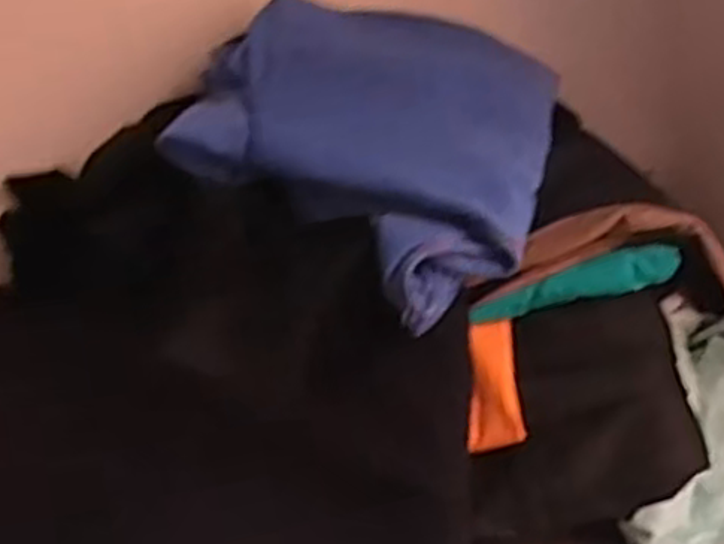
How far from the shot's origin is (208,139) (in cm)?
65.2

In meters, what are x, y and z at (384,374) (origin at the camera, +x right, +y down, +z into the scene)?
(0.013, 0.058, 0.558)

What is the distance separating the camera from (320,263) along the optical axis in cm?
58.4

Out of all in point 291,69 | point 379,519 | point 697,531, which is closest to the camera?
point 379,519

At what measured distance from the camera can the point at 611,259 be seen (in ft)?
2.06

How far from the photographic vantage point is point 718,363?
730 millimetres

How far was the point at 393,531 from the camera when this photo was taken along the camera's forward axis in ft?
1.78

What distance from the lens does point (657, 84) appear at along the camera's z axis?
89.0cm

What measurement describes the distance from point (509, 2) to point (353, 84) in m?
0.31

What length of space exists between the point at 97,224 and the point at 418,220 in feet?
0.77

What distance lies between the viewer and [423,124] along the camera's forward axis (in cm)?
64.6

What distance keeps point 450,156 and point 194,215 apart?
172 mm

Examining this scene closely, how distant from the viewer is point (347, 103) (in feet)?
2.18

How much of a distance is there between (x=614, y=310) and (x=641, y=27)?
348mm

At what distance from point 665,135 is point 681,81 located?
0.05 meters

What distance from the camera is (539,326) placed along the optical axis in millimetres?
640

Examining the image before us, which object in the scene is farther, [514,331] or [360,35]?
[360,35]

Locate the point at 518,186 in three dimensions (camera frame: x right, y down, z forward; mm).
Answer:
(98, -54, 611)

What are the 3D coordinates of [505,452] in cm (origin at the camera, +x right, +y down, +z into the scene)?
(8.7, 10.9, 59.8)

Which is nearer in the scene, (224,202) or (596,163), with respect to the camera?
(224,202)

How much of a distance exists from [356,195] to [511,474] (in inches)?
7.72

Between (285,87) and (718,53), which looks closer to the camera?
(285,87)

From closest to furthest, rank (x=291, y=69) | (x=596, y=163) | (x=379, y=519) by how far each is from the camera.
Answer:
1. (x=379, y=519)
2. (x=291, y=69)
3. (x=596, y=163)
